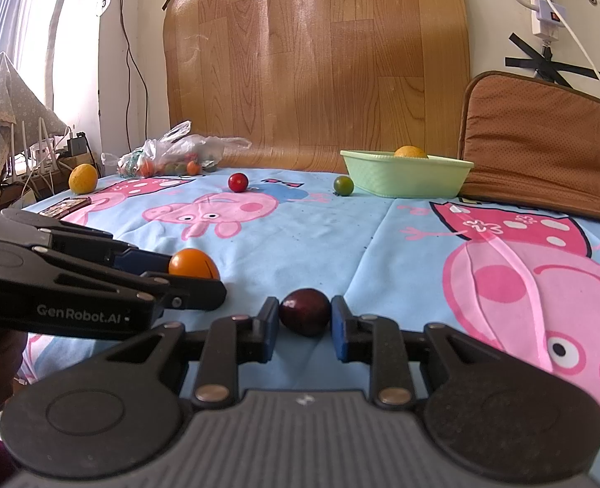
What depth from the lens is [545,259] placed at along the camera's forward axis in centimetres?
20.1

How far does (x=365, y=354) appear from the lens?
96 mm

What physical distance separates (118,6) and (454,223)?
1.052 meters

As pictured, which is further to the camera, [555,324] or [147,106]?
[147,106]

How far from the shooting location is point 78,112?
0.737 m

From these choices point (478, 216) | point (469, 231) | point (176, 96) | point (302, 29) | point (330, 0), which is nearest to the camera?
point (469, 231)

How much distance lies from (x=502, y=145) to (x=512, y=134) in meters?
0.031

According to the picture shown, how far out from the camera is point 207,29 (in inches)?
24.28

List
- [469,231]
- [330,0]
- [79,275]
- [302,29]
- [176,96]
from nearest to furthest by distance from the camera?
[79,275], [469,231], [330,0], [302,29], [176,96]

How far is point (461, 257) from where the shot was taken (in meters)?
0.216

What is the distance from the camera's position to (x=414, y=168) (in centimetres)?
36.6

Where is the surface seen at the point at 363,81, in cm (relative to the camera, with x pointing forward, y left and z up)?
(53.1, -12.2, 31.3)

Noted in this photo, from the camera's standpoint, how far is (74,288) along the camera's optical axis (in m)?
0.087

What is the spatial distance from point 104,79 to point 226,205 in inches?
28.20

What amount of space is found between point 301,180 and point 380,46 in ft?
0.990

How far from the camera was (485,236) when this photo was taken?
251mm

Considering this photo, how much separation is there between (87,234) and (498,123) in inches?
23.81

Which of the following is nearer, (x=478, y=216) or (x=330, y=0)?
(x=478, y=216)

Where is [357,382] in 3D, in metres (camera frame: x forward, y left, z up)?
(0.125, -0.025, -0.061)

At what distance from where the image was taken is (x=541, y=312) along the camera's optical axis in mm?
143

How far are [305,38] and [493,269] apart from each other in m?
0.575

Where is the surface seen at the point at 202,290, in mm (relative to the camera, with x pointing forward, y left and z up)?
(165, 54, -26)

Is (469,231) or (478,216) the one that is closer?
(469,231)
